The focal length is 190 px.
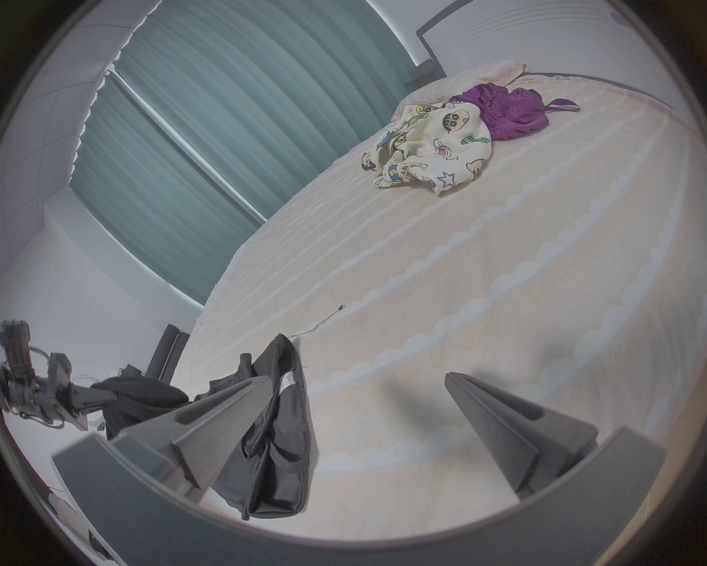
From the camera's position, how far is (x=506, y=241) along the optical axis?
147 millimetres

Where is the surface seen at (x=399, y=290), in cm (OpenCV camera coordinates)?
(4.8, 0.8, 19.5)

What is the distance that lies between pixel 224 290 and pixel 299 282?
69.0 centimetres

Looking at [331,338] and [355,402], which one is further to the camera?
[331,338]

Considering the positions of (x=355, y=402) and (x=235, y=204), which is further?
(x=235, y=204)

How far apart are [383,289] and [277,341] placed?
0.479 feet

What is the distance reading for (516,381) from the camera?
0.089 meters

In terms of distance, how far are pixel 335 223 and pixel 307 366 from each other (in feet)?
0.999

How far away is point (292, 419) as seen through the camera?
165mm

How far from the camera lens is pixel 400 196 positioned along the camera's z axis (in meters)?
0.308

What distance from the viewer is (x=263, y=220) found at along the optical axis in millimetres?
1575

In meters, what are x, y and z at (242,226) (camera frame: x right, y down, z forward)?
(-1.030, -0.534, 1.589)

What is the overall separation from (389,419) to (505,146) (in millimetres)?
410

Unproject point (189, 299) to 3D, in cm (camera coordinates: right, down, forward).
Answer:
(-207.5, 20.6, 196.8)

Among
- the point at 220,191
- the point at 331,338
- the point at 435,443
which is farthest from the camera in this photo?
the point at 220,191

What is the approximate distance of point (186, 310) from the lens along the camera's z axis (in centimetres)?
188.1

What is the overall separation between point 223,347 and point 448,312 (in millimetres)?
497

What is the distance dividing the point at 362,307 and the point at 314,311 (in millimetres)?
83

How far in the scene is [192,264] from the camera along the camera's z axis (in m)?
1.736

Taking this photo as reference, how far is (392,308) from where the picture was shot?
187mm

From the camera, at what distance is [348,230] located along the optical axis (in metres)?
0.349

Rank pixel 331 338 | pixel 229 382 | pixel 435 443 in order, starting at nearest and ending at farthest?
pixel 435 443
pixel 331 338
pixel 229 382

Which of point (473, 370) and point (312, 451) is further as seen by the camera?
point (312, 451)
